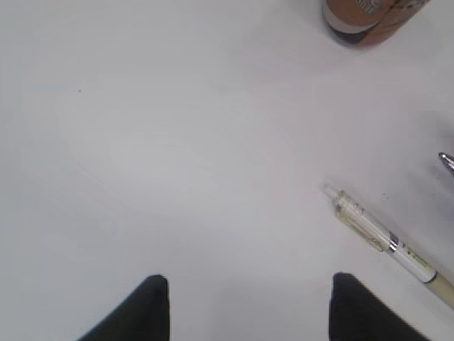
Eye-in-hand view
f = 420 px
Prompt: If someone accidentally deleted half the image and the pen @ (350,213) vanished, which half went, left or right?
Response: right

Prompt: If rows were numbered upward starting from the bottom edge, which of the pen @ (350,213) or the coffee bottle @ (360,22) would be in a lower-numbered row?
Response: the pen

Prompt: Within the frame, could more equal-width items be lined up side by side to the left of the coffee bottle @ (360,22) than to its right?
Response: yes

